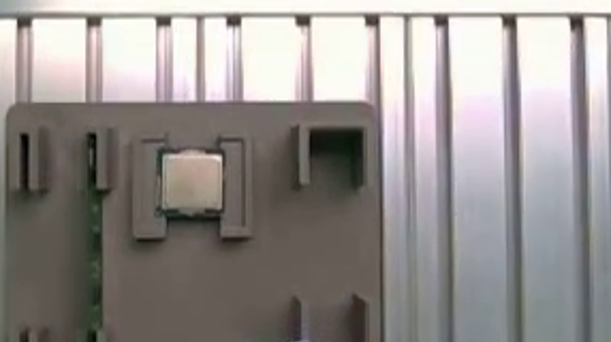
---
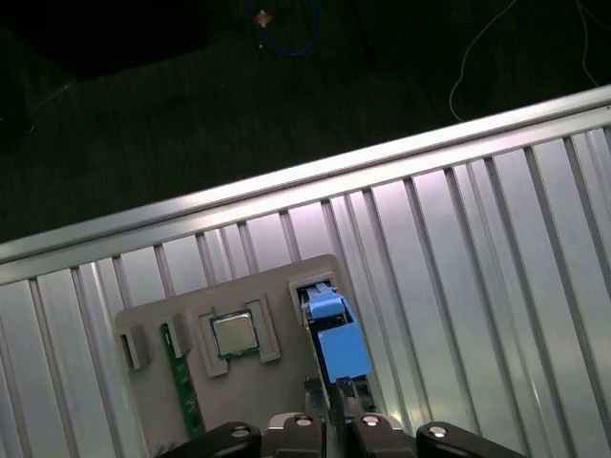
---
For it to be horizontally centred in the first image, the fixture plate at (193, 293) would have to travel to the right.
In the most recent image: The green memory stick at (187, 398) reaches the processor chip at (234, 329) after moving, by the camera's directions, 3.9 cm to the right, 5.7 cm up and 0.6 cm forward.
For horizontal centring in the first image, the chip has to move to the right.
